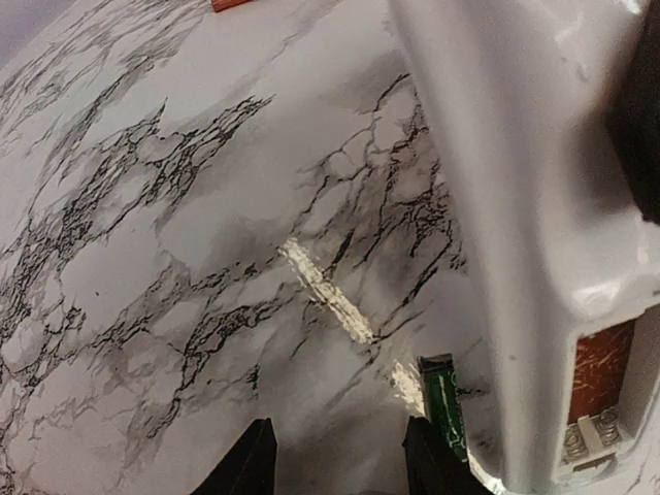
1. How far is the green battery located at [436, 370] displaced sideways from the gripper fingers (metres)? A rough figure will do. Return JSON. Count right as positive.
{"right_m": 0.03}
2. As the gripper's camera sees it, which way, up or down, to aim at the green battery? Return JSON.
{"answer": "up"}
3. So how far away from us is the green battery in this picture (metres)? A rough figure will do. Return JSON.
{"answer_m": 0.10}
